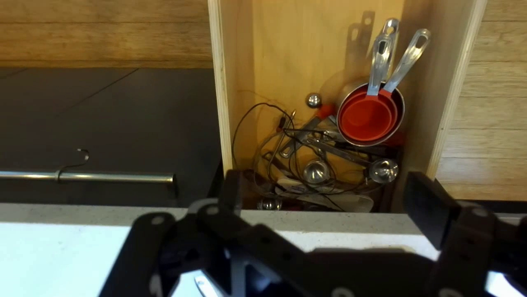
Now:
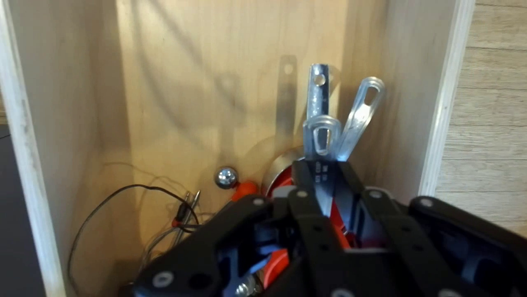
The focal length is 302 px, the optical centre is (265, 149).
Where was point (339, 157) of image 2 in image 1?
[392, 83]
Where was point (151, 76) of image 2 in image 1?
[269, 32]
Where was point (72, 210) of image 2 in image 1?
[232, 116]
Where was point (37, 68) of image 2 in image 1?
[223, 36]
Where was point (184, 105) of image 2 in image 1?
[289, 51]
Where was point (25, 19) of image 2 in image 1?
[220, 9]
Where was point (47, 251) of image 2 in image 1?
[225, 137]
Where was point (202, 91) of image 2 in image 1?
[301, 41]
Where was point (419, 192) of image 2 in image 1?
[446, 106]
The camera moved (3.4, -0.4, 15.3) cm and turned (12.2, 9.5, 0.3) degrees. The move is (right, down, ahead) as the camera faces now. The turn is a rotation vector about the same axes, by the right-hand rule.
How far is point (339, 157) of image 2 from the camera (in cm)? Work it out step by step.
In image 1: (392, 83)
Lens distortion: small
Corrected for the turn = (392, 83) rotated by (-12.2, -9.5, -0.3) degrees = (334, 150)
Disparity in y = 150 - 157 = -7 px, too small to triangulate
Estimated depth ≈ 18.2 cm
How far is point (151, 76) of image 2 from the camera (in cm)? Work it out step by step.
In image 1: (269, 32)
Lens distortion: small
Corrected for the turn = (269, 32) rotated by (-12.2, -9.5, -0.3) degrees = (219, 101)
Disparity in x = 219 - 151 = 68 px
Pixels from centre = 219 - 265 = -46 px
Depth = (focal length × move right - pixels from centre × move ahead) / disparity = (302 × 3.4 - (-46) × 15.3) / 68 = (1026.8 - (-703.8)) / 68 = 1730.6 / 68 = 25.4 cm
